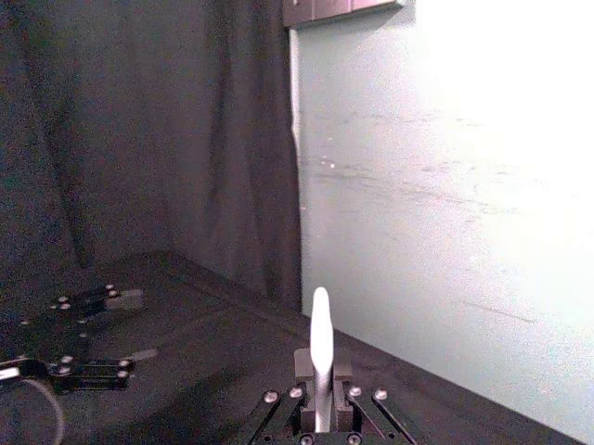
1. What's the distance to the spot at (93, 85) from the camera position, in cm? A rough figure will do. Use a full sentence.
The distance between the lens and the spot at (93, 85) is 67 cm.
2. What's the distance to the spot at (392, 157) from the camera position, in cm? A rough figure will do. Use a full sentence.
The distance between the lens and the spot at (392, 157) is 73 cm.
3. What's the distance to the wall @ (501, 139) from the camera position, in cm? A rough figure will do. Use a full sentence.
The distance between the lens and the wall @ (501, 139) is 59 cm.
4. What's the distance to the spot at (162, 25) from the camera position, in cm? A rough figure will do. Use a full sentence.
The distance between the lens and the spot at (162, 25) is 71 cm.
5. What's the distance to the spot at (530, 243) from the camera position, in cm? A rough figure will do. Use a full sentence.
The distance between the lens and the spot at (530, 243) is 60 cm.
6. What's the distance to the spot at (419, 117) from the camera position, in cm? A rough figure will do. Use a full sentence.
The distance between the lens and the spot at (419, 117) is 67 cm.
